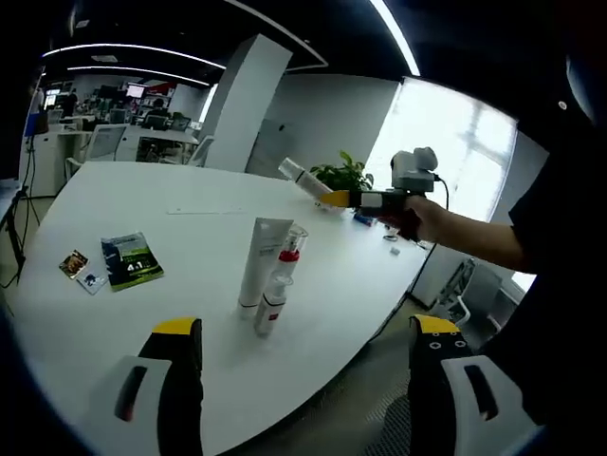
**Work out how far point x=263, y=85 is from the camera's viewpoint. Round it.**
8 ft

**Point to a potted plant.**
x=340, y=176

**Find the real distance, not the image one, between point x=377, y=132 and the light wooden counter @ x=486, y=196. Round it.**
This photo doesn't show any light wooden counter.

